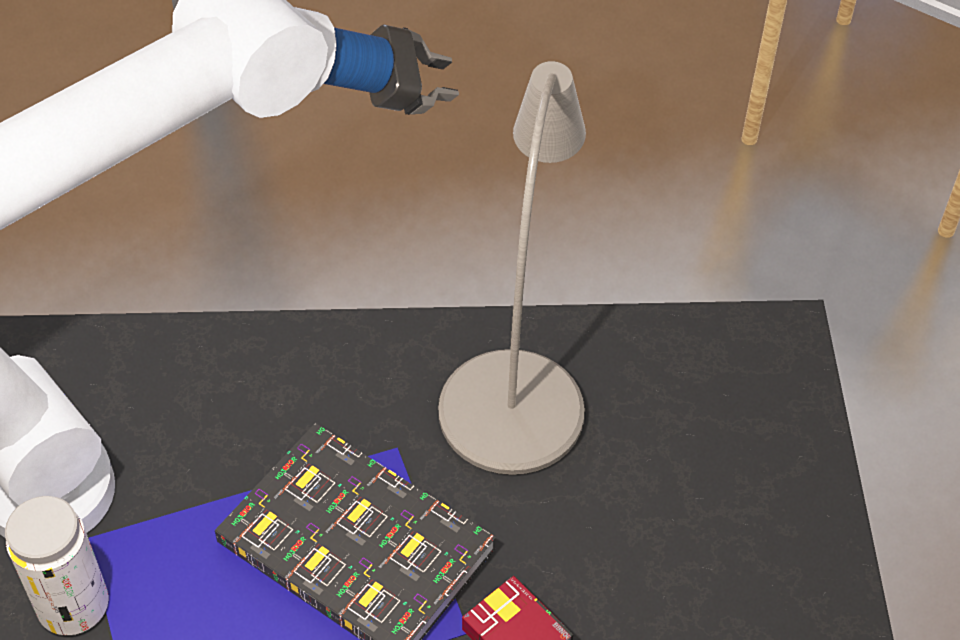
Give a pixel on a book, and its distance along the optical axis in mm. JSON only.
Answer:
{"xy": [355, 540], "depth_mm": 1573}

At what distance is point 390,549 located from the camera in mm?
1568

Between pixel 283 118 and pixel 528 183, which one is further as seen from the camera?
pixel 283 118

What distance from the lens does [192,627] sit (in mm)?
1540

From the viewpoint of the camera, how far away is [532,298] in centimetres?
264.2

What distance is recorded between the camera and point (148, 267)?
2673 millimetres

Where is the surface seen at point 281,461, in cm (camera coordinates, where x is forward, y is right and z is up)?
(162.8, -20.1, -14.4)

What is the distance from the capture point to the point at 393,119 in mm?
2887

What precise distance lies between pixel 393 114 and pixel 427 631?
4.972 feet

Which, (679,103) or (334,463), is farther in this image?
(679,103)

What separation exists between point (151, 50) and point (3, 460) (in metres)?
0.41

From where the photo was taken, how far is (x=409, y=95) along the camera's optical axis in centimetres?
156.3

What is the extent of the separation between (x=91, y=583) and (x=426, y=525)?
32.5 cm

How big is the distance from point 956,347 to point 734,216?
43.2cm

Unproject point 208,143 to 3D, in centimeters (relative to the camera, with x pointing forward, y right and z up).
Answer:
(284.6, -48.2, 31.3)

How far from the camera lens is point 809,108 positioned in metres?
2.92

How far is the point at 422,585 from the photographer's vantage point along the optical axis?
5.067 feet

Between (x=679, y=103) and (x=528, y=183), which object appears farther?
(x=679, y=103)
